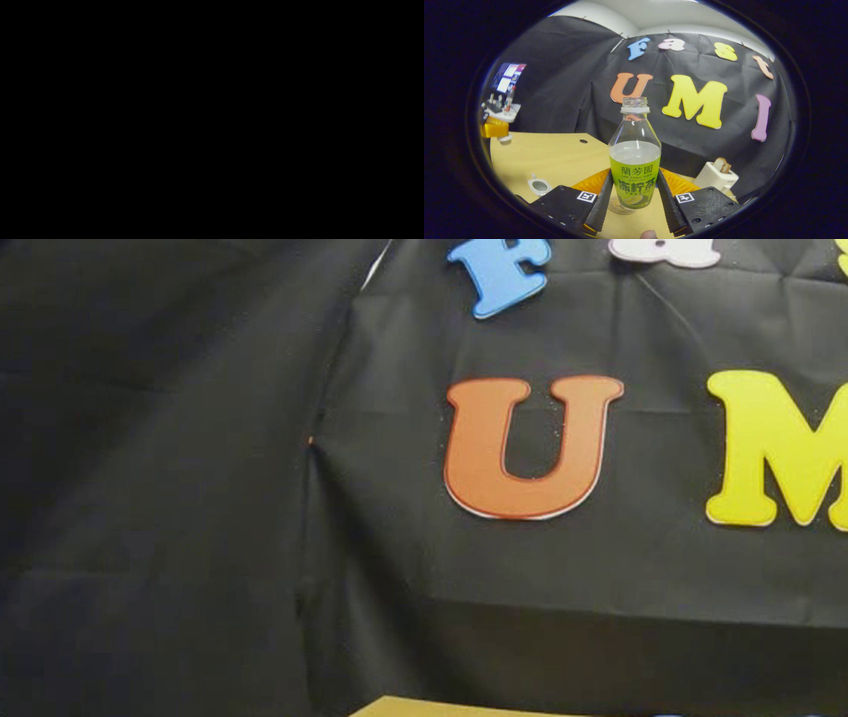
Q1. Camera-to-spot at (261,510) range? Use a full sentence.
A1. Measured from the camera, the spot at (261,510) is 85.4 cm away.

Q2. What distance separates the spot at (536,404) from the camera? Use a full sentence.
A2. The estimated depth of the spot at (536,404) from the camera is 83.8 cm.

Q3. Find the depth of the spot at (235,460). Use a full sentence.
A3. The range from the camera to the spot at (235,460) is 83.1 cm.

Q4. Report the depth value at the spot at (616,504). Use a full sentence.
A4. Relative to the camera, the spot at (616,504) sits at a depth of 70.0 cm.

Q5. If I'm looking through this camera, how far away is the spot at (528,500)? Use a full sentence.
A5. Measured from the camera, the spot at (528,500) is 76.8 cm away.

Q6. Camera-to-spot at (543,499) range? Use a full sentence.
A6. From where the picture was taken, the spot at (543,499) is about 75.7 cm away.

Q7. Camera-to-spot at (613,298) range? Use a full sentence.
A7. The distance from the camera to the spot at (613,298) comes out to 85.7 cm.

